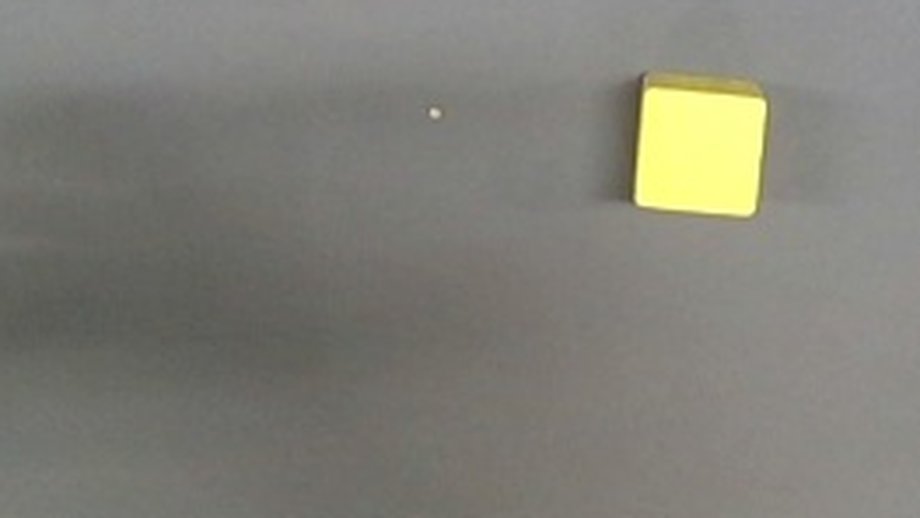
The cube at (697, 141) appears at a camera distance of 21 in.
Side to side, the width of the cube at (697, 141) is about 2 in.
